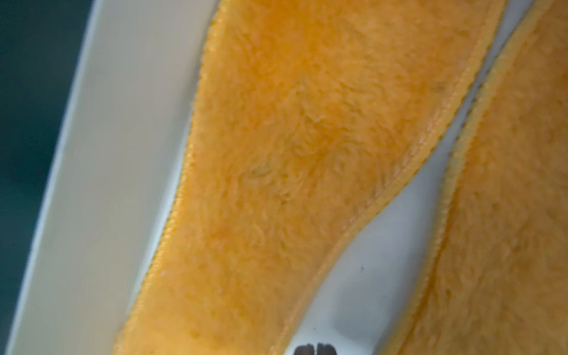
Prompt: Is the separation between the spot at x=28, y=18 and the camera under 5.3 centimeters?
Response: No.

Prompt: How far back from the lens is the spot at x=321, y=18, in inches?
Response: Looks like 3.9 inches.

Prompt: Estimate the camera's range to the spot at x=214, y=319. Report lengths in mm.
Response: It's roughly 117 millimeters from the lens.

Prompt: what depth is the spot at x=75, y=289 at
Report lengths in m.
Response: The depth is 0.103 meters.

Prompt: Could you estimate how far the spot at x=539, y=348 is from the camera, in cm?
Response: 9.5 centimeters from the camera.

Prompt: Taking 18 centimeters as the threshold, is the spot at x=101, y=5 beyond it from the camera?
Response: No.

